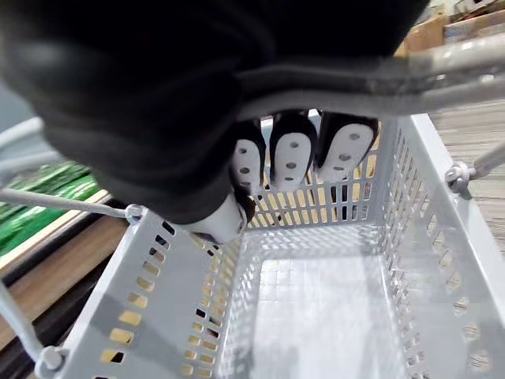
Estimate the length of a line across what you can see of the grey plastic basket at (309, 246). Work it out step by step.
Actual size ≈ 23.6 cm
Opposite edges: (118, 246), (495, 246)
Size in the image = 495 - 118 = 377 px
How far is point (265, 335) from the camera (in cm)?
30.7
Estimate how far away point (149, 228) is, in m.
0.221
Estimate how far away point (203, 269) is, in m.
0.293
